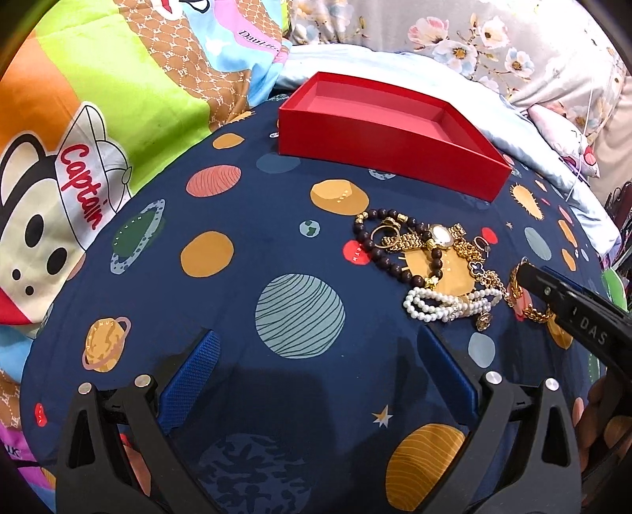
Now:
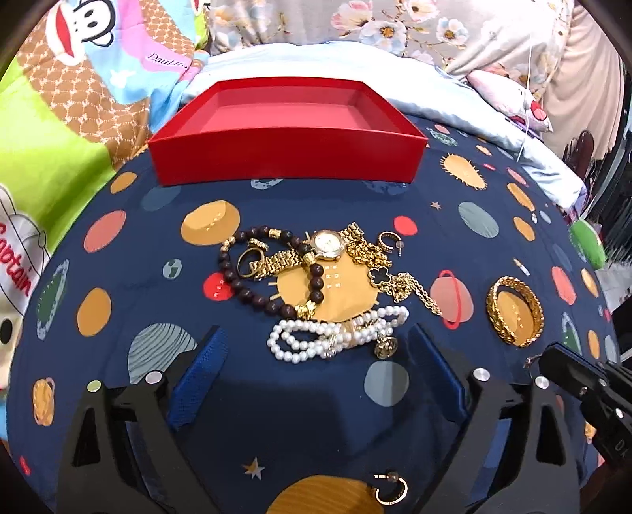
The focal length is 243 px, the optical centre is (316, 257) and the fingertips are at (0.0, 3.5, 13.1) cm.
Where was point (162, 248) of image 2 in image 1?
[293, 209]
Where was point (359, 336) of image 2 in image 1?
[472, 307]
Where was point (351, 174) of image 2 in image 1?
[448, 184]
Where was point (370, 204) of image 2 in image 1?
[465, 212]
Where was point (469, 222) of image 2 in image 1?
[532, 244]
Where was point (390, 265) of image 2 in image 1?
[483, 262]
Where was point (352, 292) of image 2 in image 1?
[458, 277]
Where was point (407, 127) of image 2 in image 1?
[493, 154]
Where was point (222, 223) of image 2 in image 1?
[352, 199]
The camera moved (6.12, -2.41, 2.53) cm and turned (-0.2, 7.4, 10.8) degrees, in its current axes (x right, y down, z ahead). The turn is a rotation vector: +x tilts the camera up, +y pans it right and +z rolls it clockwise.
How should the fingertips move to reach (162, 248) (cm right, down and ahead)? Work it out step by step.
Match in image 1: (293, 209)
Lens distortion: too large to triangulate
Estimated depth ≈ 14.4 cm
Right of the camera ≈ -10.6 cm
Down from the camera ≈ -0.6 cm
From the fingertips = (right, down, depth) - fingertips = (-10.6, -0.6, 14.4) - (0.0, 3.5, 13.1) = (-10.6, -4.1, 1.3) cm
Between the fingers? no
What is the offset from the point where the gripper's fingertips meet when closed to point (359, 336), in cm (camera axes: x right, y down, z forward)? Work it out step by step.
Match in image 1: (472, 307)
Lens distortion: too large to triangulate
Estimated depth ≈ 10.9 cm
Right of the camera ≈ 2.0 cm
Down from the camera ≈ 3.8 cm
From the fingertips = (right, down, depth) - fingertips = (2.0, 3.8, 10.9) - (0.0, 3.5, 13.1) = (2.0, 0.3, -2.2) cm
Between the fingers? maybe
